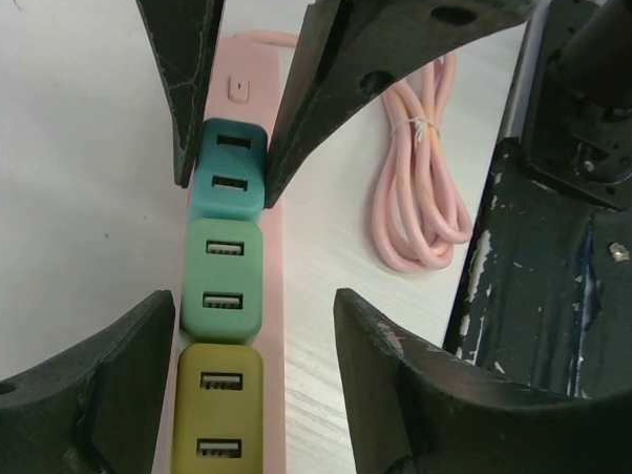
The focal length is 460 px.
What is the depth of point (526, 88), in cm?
31.0
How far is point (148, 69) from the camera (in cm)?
26.9
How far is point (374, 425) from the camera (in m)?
0.099
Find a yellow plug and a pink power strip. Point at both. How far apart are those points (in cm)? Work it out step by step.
Yellow plug: at (217, 424), depth ≈ 12.5 cm
Pink power strip: at (245, 82), depth ≈ 23.8 cm
Offset across the image ≈ 13.4 cm
Depth offset = 23.8 - 12.5 = 11.3 cm
Total distance = sqrt(offset across the image^2 + depth offset^2) = sqrt(13.4^2 + 11.3^2) = 17.5 cm
